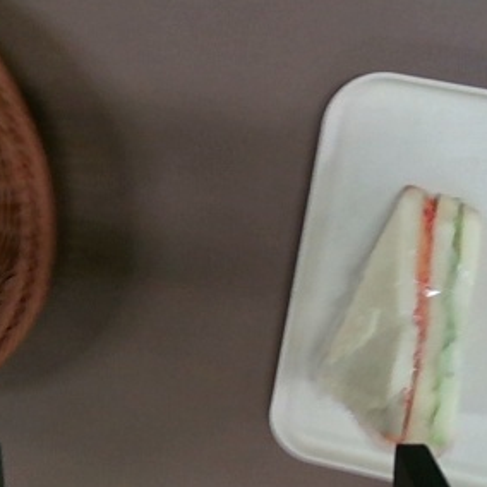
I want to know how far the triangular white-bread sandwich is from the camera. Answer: I'd estimate 15.7 inches.
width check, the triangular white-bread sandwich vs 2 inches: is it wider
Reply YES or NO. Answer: YES
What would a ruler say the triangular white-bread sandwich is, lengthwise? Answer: My estimate is 5.7 inches.
